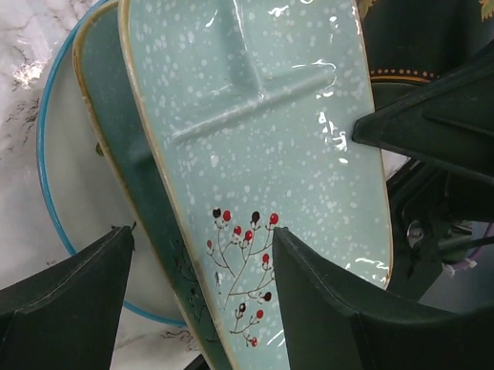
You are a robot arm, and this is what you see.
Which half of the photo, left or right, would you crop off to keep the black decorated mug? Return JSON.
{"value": "left"}

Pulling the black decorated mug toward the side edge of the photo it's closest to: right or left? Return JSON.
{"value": "right"}

